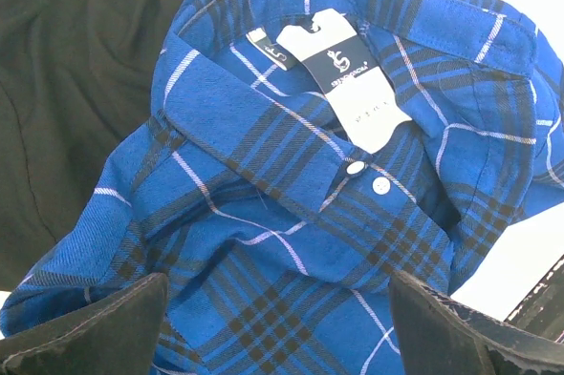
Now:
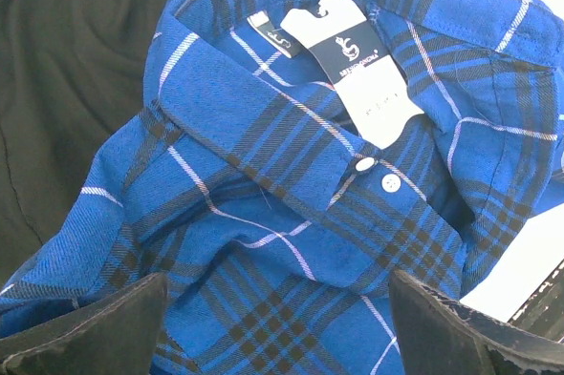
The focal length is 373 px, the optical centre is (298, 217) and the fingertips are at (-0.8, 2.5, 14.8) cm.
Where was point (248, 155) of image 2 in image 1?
[245, 159]
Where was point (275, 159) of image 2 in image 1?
[270, 163]
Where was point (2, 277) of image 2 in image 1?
[19, 273]
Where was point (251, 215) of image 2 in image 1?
[249, 215]
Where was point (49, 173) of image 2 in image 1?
[64, 177]
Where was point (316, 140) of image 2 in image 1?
[308, 145]
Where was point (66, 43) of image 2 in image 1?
[82, 60]
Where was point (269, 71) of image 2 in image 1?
[266, 82]
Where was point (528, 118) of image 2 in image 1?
[508, 124]
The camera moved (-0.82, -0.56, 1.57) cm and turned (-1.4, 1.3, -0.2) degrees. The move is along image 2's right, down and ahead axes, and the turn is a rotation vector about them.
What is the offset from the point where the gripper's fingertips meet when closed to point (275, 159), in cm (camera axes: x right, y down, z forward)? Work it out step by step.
Same point in image 1: (270, 163)
Lens distortion: small
With the camera's turn undone = (270, 163) rotated by (1.4, -1.3, 0.2) degrees = (262, 153)
Parallax in x = 262 - 275 = -13 px
Pixels from centre = 262 - 298 = -36 px
Depth = (focal length * move right - pixels from centre * move ahead) / parallax = (373 * (-0.82) - (-36) * 1.57) / (-13) = (-305.86 - (-56.52)) / (-13) = -249.34 / (-13) = 19.2 cm
Right of the camera = (x - centre x) * depth / focal length = (275 - 298) * 19.2 / 373 = -1.2 cm
Down from the camera = (y - centre y) * depth / focal length = (159 - 217) * 19.2 / 373 = -3.0 cm
From the fingertips = (right, down, depth) - fingertips = (-1.2, -3.0, 19.2) - (-0.8, 2.5, 14.8) = (-0.4, -5.5, 4.4) cm
Between the fingers? no
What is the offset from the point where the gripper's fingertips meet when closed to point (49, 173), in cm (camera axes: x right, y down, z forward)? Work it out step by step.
Same point in image 1: (64, 177)
Lens distortion: small
With the camera's turn undone = (64, 177) rotated by (1.4, -1.3, 0.2) degrees = (51, 166)
Parallax in y = 166 - 173 = -7 px, too small to triangulate
Estimated depth: about 22.4 cm
Right of the camera: about -15.2 cm
Down from the camera: about -2.7 cm
From the fingertips = (right, down, depth) - fingertips = (-15.2, -2.7, 22.4) - (-0.8, 2.5, 14.8) = (-14.4, -5.2, 7.6) cm
Between the fingers? no
